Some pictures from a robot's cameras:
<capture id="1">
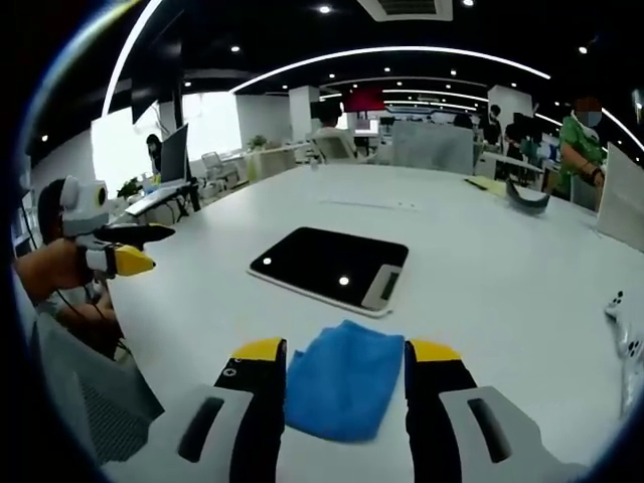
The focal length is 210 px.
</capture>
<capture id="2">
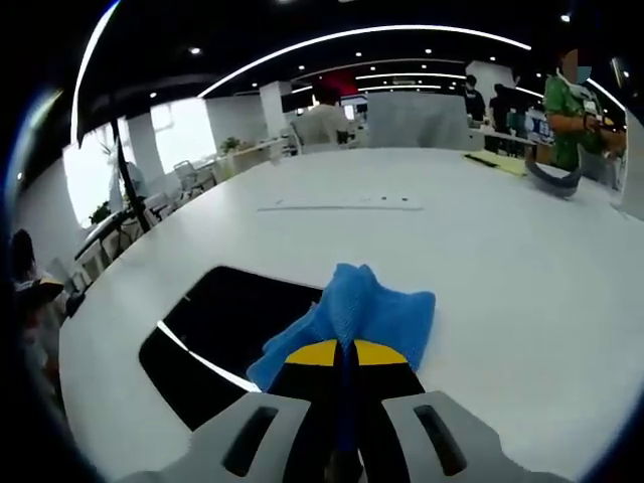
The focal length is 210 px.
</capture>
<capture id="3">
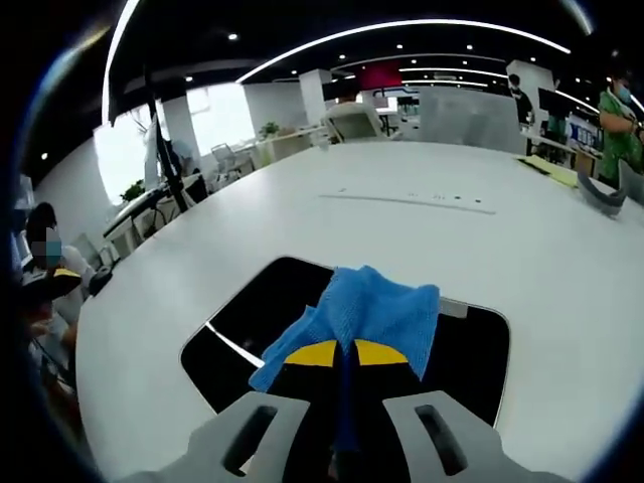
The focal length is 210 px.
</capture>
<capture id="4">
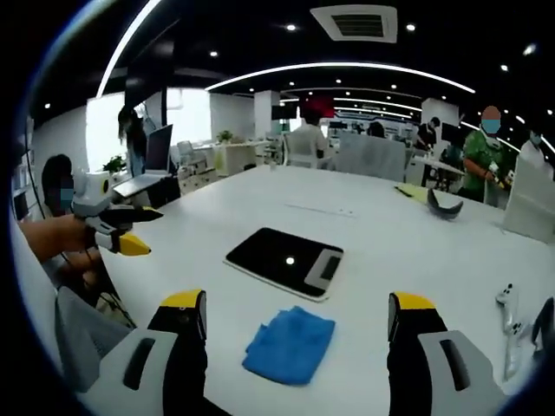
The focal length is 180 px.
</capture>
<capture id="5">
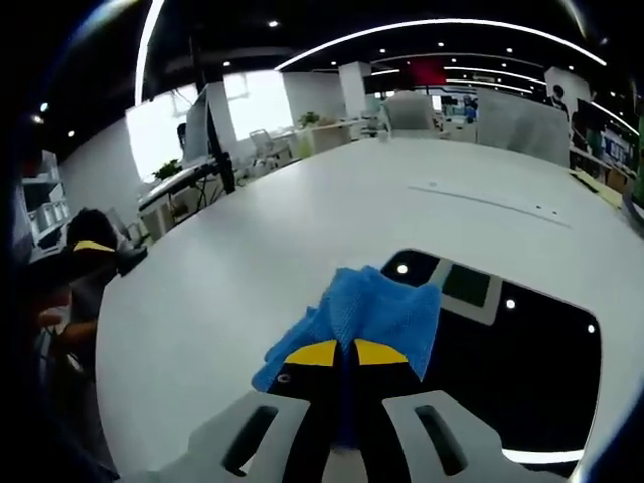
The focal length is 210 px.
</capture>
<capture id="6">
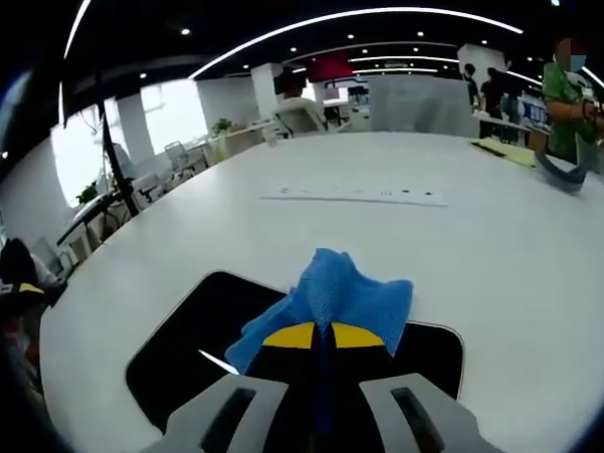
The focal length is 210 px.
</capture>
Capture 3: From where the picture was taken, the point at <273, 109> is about 15 ft away.
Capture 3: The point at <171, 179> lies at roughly 2 ft from the camera.
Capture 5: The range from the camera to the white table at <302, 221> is 1 ft.
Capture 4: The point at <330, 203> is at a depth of 2 ft.
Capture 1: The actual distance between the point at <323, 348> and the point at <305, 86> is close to 22 ft.
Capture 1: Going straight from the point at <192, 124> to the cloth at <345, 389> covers 17 ft.
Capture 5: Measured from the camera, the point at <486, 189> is 1 ft away.
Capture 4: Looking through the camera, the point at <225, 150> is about 12 ft away.
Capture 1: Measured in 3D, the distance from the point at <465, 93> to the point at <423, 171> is 21 ft.
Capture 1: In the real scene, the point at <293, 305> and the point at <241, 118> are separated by 19 ft, point to point.
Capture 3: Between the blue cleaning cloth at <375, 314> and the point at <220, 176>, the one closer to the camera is the blue cleaning cloth at <375, 314>.
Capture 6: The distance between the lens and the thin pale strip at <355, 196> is 1 ft.
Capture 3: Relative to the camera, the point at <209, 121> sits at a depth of 11 ft.
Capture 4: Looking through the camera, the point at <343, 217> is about 2 ft away.
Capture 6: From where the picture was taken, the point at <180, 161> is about 11 ft away.
